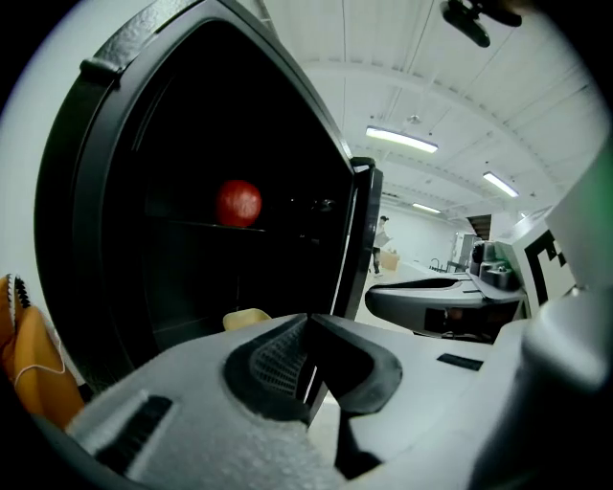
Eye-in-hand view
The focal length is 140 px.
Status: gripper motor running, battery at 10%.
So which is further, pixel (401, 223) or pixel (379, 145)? pixel (401, 223)
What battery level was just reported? The battery was reported at 10%.
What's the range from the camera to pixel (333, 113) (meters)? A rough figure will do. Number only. 1.9
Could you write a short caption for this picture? A robotic gripper reaches toward an open black cabinet in a bright white room.
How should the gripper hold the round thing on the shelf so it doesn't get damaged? Gently, around its sides.
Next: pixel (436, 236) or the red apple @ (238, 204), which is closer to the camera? red apple @ (238, 204)
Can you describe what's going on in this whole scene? A gripper with dark, pointed jaws is in front of a black cabinet with a red, apple-like object on a shelf and something yellowish lower down. Something orange sits to the left, and to the right a bright room with a white ceiling and strip lights stretches away, with a person standing in the background.
